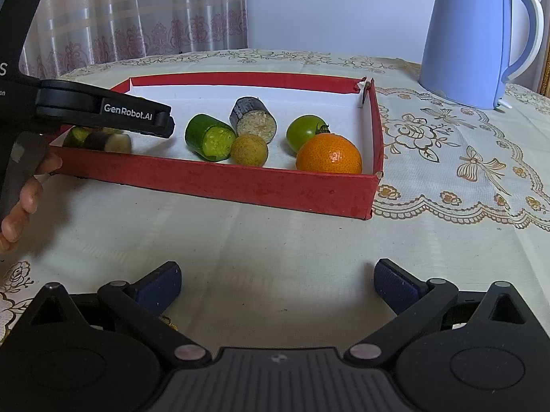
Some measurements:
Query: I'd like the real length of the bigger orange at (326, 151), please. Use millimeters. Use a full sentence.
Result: The longest visible dimension of the bigger orange at (326, 151) is 40 mm.
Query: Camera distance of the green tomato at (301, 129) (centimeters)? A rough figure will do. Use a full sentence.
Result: The camera sees the green tomato at (301, 129) at a depth of 23 cm.
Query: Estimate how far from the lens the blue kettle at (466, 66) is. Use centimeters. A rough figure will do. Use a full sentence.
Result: In this image, the depth of the blue kettle at (466, 66) is roughly 36 cm.
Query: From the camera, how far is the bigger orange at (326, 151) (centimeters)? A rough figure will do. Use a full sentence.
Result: The bigger orange at (326, 151) has a depth from the camera of 18 cm.
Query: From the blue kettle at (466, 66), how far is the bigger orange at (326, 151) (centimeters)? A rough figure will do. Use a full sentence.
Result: The distance separating the blue kettle at (466, 66) and the bigger orange at (326, 151) is roughly 35 cm.
